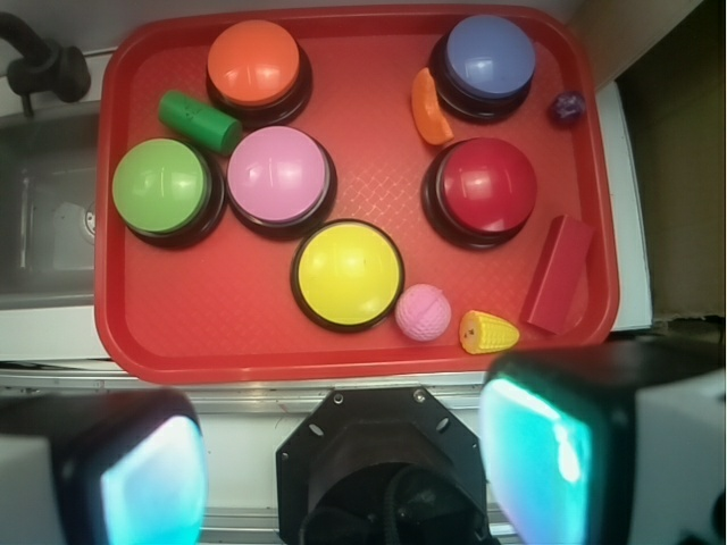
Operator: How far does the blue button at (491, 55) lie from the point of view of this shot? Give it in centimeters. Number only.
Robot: 27.7
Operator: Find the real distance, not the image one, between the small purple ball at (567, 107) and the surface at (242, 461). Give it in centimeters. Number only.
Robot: 38.7
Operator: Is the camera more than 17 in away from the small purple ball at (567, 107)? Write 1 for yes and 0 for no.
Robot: 0
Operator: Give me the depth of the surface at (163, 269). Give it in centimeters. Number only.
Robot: 30.0
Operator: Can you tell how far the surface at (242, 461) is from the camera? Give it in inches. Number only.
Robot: 11.5
